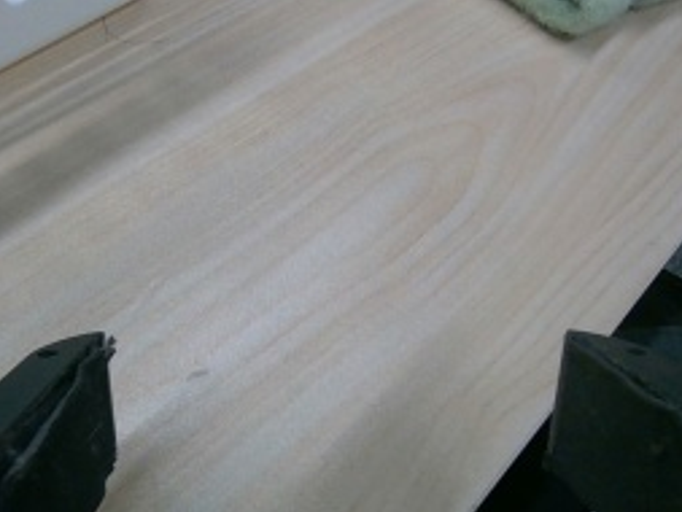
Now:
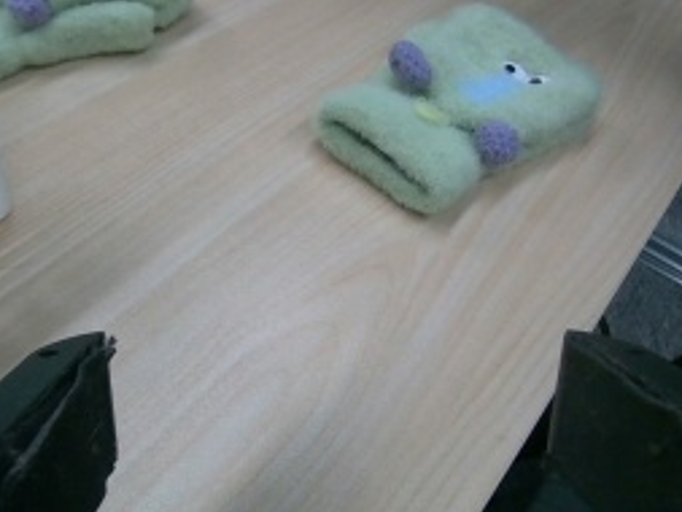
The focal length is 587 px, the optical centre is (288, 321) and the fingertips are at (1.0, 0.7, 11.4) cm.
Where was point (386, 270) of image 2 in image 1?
[529, 83]
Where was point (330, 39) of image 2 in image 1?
out of view
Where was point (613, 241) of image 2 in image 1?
out of view
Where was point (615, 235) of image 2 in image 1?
out of view
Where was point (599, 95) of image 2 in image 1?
out of view
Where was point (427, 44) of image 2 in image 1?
out of view
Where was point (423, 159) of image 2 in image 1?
out of view
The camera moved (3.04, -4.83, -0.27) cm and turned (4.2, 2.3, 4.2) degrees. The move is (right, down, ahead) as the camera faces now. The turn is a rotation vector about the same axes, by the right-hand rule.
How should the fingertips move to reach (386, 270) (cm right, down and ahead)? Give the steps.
Same point in image 1: (529, 83)
Lens distortion: small
Corrected for the turn = (529, 83) rotated by (-4.2, -2.3, -4.2) degrees = (480, 119)
Disparity in y = 119 - 270 = -151 px
Pixels from centre = 119 - 321 = -202 px
Depth = (focal length * move down - pixels from centre * move ahead) / disparity = (587 * (-4.83) - (-202) * (-0.27)) / (-151) = (-2835.21 - 54.54) / (-151) = -2889.75 / (-151) = 19.1 cm
Right of the camera = (x - centre x) * depth / focal length = (386 - 288) * 19.1 / 587 = 3.2 cm
Down from the camera = (y - centre y) * depth / focal length = (270 - 321) * 19.1 / 587 = -1.7 cm
From the fingertips = (right, down, depth) - fingertips = (3.2, -1.7, 19.1) - (1.0, 0.7, 11.4) = (2.2, -2.4, 7.7) cm
Between the fingers? no
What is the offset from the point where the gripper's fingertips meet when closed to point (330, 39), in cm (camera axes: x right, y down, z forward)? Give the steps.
Same point in image 1: out of view, so can't triangulate
Depth: about 26.1 cm
Right of the camera = (x - centre x) * depth / focal length = (330 - 288) * 26.1 / 587 = 1.9 cm
Down from the camera = (y - centre y) * depth / focal length = (39 - 321) * 26.1 / 587 = -12.5 cm
From the fingertips = (right, down, depth) - fingertips = (1.9, -12.5, 26.1) - (1.0, 0.7, 11.4) = (0.9, -13.2, 14.7) cm
Between the fingers? no
